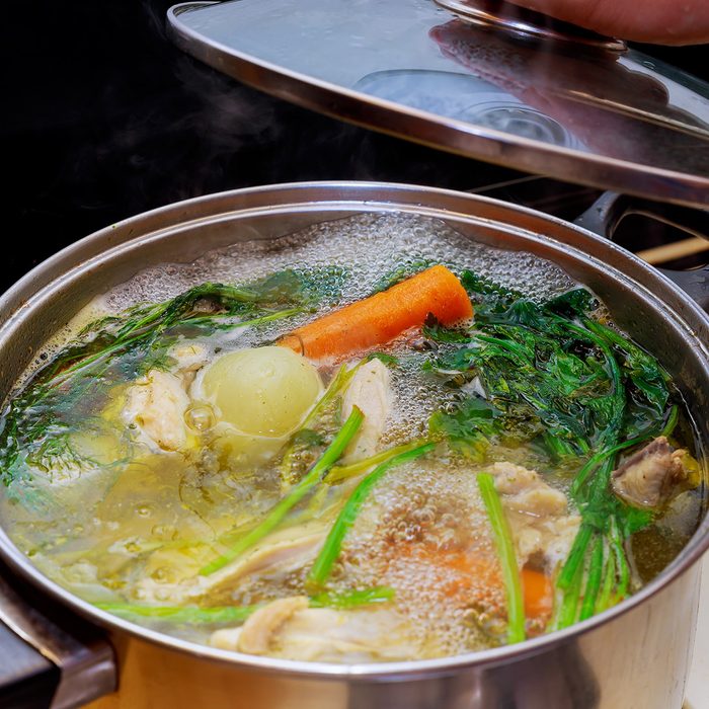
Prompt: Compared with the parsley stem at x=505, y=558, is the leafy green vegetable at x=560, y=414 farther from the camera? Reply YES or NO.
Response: YES

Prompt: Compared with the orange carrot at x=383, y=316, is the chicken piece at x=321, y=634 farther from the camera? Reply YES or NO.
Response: NO

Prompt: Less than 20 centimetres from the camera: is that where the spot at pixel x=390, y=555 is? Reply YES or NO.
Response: NO

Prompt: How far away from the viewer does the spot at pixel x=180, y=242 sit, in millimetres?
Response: 518 millimetres

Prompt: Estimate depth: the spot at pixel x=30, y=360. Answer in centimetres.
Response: 47 centimetres

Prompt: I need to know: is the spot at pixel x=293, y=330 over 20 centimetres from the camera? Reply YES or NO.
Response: YES

